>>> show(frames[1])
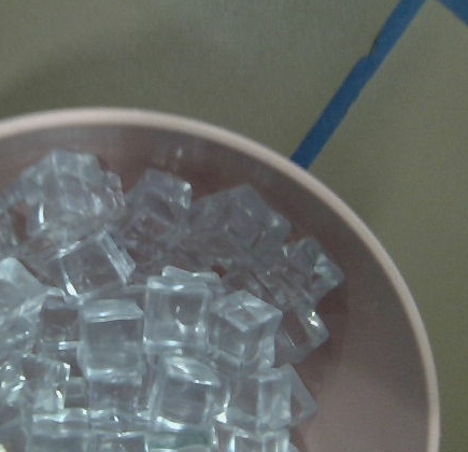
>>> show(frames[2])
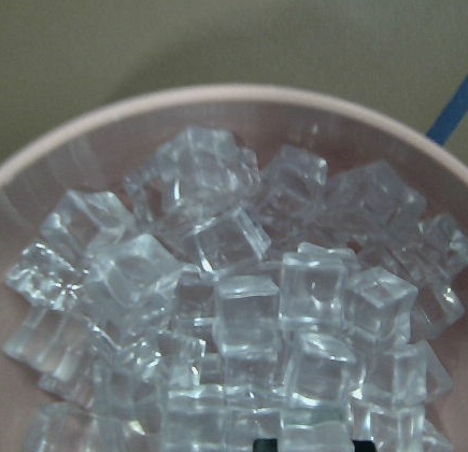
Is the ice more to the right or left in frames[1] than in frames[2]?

Left.

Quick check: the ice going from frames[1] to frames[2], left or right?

Right.

